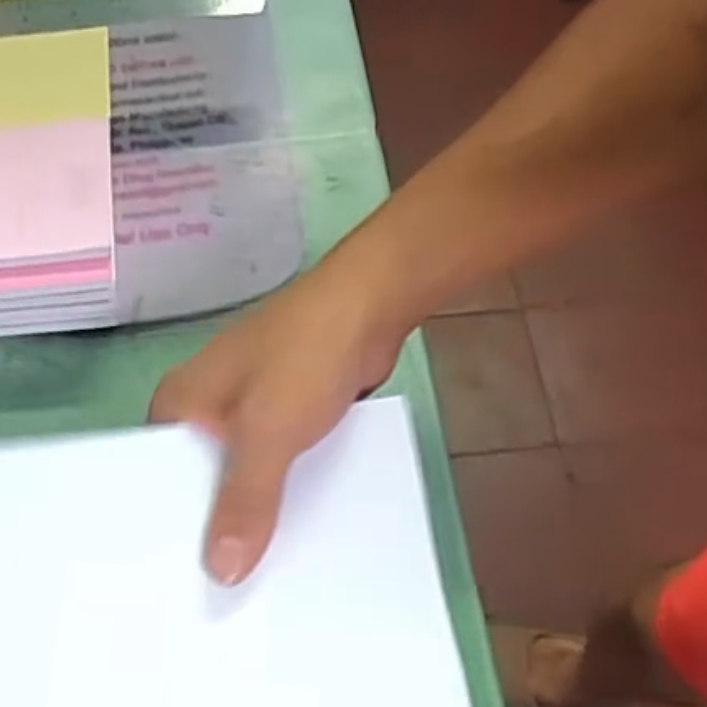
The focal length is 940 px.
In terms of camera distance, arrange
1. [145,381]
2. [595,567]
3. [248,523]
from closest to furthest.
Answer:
[248,523], [145,381], [595,567]

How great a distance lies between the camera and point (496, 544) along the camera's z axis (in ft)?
4.052

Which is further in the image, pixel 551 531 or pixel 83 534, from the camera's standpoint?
pixel 551 531

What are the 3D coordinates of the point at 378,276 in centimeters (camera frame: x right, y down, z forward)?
(0.8, -2.8, 34.3)

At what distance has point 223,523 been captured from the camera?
1.111 ft

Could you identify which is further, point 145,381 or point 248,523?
point 145,381

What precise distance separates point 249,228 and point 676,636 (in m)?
0.392

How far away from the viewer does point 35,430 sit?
17.76 inches

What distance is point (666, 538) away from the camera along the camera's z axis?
124.6cm

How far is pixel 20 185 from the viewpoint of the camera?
0.436 metres

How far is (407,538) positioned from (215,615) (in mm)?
76

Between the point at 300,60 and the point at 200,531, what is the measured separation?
324 mm

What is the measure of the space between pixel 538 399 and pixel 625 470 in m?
0.139

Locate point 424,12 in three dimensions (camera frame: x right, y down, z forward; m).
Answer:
(0.110, -0.554, 1.527)

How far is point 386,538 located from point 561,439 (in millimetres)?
940

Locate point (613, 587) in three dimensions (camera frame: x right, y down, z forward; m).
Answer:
(0.320, 0.292, 1.240)

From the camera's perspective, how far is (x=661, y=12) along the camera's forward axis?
1.165ft

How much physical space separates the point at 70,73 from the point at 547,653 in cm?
82.6

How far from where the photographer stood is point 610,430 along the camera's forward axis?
126.5 centimetres

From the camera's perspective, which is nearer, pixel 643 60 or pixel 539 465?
pixel 643 60

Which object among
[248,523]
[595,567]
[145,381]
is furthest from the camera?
[595,567]

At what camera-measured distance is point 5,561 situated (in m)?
0.335

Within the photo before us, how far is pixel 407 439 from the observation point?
36.6 cm
